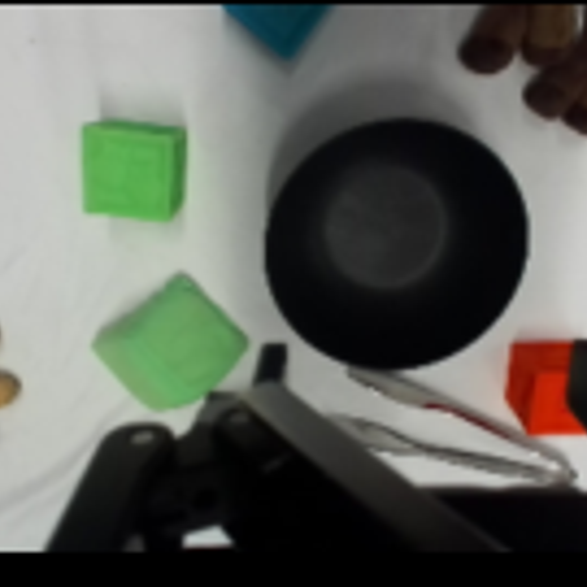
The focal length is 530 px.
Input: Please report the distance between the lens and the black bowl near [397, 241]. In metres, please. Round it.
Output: 0.40 metres
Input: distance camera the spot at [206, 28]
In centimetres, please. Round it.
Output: 36 centimetres
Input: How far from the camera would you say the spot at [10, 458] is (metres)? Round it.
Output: 0.48 metres
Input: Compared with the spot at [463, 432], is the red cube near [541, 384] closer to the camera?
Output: Yes
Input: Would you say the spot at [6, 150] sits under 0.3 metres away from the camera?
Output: No
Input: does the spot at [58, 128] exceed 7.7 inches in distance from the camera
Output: Yes
